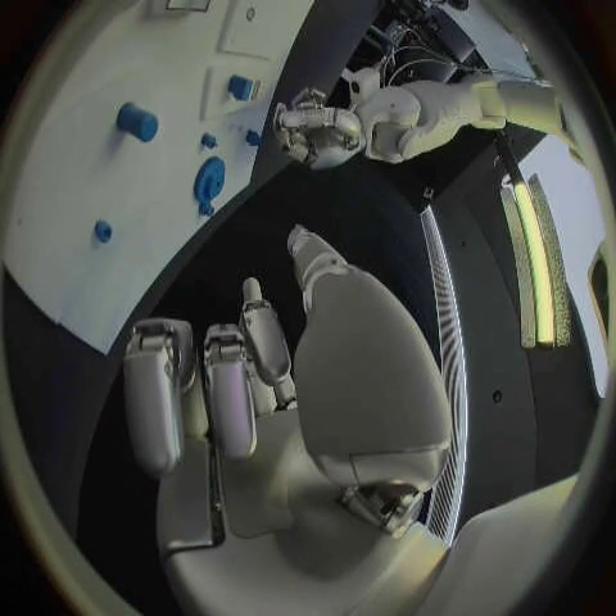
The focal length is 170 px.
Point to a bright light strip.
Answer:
(538, 256)

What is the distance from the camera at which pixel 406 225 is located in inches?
63.54

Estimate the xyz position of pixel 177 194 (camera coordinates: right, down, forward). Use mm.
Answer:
(-166, -119, 174)

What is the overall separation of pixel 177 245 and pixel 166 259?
1.08 inches

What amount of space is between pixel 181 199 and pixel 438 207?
2.723 meters

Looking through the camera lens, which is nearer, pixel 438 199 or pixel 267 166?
pixel 267 166

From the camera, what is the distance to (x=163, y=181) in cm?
13.9

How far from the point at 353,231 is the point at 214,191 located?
105.0 cm

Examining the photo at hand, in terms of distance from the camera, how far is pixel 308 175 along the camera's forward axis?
1.122 meters

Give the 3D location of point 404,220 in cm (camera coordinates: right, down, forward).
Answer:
(113.6, -78.2, 165.3)

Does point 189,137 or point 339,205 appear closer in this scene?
point 189,137

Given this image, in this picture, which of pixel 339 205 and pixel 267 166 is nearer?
pixel 267 166

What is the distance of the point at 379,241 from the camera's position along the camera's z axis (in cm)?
122.2

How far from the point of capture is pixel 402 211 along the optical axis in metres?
1.714

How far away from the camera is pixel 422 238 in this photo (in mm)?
1761

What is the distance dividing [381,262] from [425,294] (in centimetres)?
57.9

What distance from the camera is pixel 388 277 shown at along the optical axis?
1.123 metres

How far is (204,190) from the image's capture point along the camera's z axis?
21.3 cm
